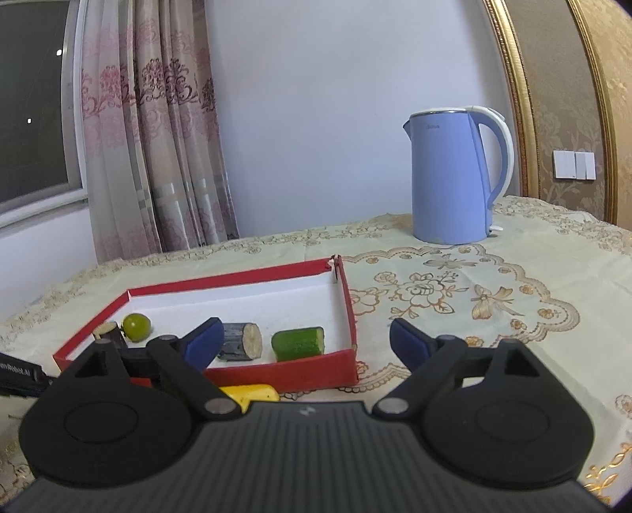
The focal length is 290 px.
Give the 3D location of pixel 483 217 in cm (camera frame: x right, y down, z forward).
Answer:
(30.5, -5.7, 43.7)

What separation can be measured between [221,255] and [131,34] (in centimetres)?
98.8

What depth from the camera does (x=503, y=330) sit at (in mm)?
217

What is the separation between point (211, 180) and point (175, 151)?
0.851ft

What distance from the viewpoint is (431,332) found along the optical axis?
0.25m

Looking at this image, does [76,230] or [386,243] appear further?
[76,230]

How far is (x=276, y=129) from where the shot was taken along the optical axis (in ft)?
3.94

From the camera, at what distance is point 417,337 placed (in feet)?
0.32

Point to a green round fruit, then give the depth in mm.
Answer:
[136, 326], 289 mm

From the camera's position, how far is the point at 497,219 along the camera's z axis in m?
0.52

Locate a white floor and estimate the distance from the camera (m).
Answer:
[300, 307], 0.328 m

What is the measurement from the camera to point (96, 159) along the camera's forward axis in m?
0.79

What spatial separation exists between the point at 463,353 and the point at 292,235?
0.58m

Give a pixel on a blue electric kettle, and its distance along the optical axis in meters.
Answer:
[450, 178], 0.432 meters

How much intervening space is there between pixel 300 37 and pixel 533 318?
127.6cm

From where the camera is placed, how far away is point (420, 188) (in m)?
0.48

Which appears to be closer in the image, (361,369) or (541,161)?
(361,369)

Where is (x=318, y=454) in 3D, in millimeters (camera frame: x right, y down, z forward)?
(2, 37, 44)

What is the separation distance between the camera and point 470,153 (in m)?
0.41
